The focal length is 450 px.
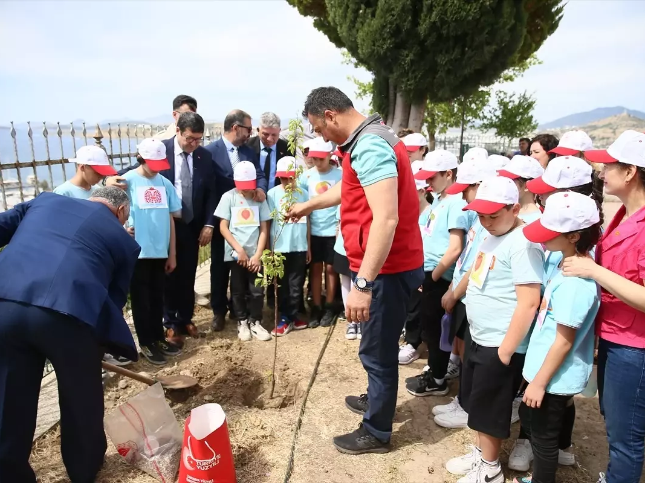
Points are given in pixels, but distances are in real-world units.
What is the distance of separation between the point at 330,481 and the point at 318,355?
1.72 metres

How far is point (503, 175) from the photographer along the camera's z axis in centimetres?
318

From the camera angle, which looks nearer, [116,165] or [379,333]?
[379,333]

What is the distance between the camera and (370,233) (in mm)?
2398

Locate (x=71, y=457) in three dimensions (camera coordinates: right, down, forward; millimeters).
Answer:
(-1417, 1222, 2562)

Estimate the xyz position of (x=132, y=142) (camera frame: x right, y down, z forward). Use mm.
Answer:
(-2519, -1321, 6020)

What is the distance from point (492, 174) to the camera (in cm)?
312

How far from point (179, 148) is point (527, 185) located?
3189 mm

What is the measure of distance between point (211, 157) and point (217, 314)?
1733mm

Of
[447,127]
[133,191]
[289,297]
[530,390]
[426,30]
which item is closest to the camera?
[530,390]

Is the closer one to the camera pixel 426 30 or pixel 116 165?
pixel 116 165

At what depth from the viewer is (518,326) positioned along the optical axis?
227 centimetres

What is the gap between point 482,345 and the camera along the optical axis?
8.22ft

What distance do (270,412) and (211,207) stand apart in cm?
220

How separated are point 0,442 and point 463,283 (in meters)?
2.72

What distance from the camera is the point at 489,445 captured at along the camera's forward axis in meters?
2.56

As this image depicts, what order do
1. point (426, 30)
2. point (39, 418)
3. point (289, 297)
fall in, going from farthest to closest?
point (426, 30)
point (289, 297)
point (39, 418)

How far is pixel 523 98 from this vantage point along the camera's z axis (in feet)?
68.7

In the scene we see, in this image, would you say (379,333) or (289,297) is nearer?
(379,333)

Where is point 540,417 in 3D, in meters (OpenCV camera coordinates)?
(1.12, 0.90, 2.29)

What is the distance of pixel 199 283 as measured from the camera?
21.7ft

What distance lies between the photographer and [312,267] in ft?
17.6

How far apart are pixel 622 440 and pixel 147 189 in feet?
12.5
